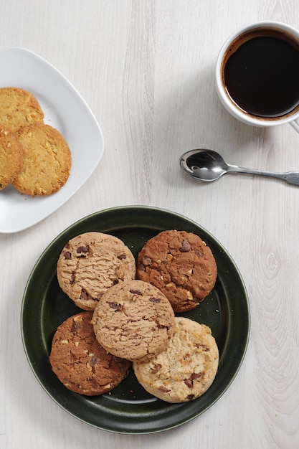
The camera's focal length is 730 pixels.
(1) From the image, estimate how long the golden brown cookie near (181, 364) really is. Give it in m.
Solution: Maybe 0.073 m.
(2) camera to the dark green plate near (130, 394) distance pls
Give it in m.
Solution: The camera is 0.634 m from the dark green plate near (130, 394).
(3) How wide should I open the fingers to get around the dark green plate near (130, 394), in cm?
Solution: It measures about 19.8 cm.
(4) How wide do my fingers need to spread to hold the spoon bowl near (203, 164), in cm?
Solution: It measures about 2.6 cm.
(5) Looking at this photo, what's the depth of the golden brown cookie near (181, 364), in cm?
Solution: Roughly 61.3 cm.
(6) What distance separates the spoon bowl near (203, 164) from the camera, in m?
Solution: Around 0.640 m.
